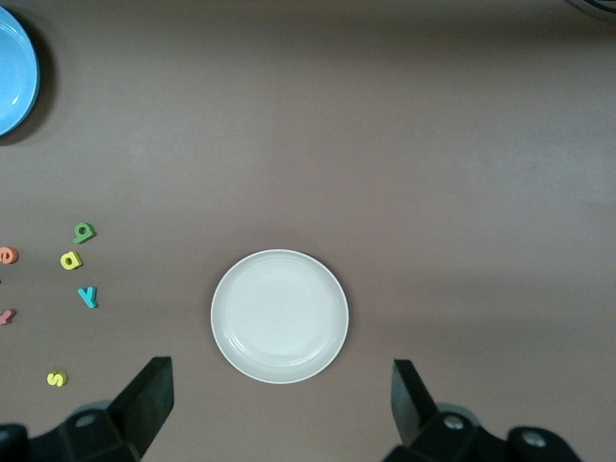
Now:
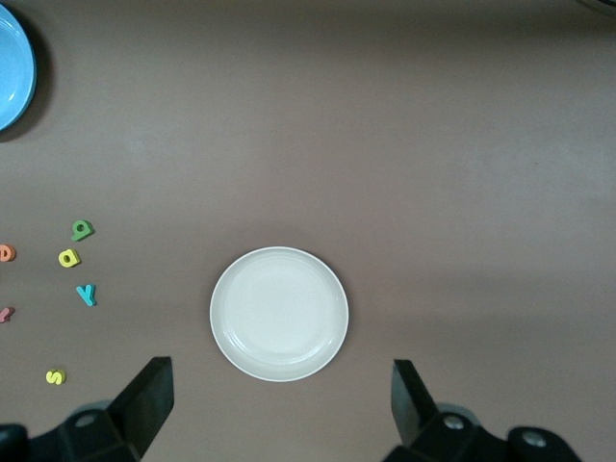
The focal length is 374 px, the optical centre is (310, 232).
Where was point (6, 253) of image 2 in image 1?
[8, 255]
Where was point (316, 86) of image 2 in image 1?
[316, 90]
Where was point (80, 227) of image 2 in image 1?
[82, 230]
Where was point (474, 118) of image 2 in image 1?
[472, 122]
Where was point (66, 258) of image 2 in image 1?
[68, 260]
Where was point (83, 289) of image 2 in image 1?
[84, 291]
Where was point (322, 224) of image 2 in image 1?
[323, 227]
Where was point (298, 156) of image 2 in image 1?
[299, 159]
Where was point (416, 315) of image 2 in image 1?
[415, 317]
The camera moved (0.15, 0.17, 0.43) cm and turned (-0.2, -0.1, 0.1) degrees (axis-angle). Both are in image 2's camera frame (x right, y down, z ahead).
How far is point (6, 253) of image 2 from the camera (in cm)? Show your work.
Same point in image 1: (8, 255)
Lens distortion: small
With the camera's turn undone = (8, 255) rotated by (0.2, 0.1, -0.1) degrees = (9, 254)
Parallax in x = 9 - 6 = 3 px, too small to triangulate
Estimated depth: about 55.4 cm
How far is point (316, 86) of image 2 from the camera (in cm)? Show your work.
Same point in image 1: (316, 90)
Lens distortion: small
With the camera's turn undone = (316, 90) rotated by (0.2, 0.1, -0.1) degrees = (316, 88)
Parallax in y = 88 - 86 = 2 px, too small to triangulate
Estimated depth: about 52.2 cm
